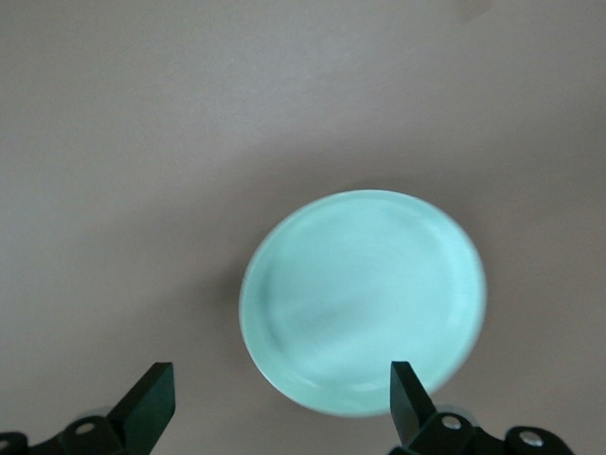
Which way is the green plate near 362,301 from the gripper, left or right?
right

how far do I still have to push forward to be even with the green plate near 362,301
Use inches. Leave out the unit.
5.4

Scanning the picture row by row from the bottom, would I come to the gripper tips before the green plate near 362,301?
yes

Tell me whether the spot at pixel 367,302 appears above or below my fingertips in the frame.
above

